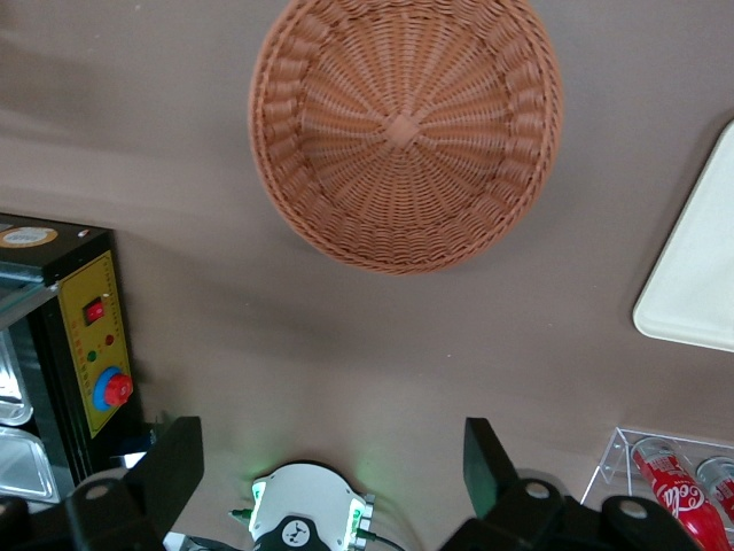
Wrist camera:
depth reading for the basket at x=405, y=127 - 45.5cm.
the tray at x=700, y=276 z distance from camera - 50.5cm.
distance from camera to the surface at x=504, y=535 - 8.4cm.
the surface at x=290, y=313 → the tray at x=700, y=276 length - 49.2cm.
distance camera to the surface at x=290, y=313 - 58.7cm.
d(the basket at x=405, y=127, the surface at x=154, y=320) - 42.7cm.
